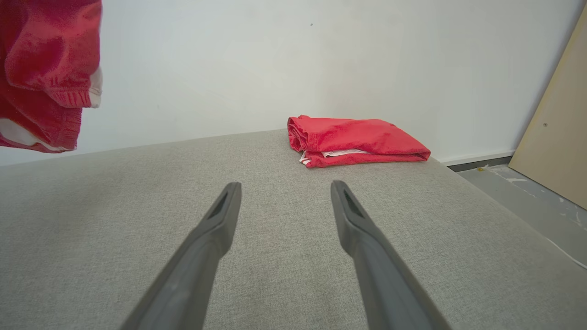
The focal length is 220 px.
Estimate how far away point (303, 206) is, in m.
0.263
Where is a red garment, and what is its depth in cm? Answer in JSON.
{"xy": [318, 134], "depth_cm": 33.1}
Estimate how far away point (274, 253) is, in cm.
21.3
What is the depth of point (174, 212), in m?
0.256
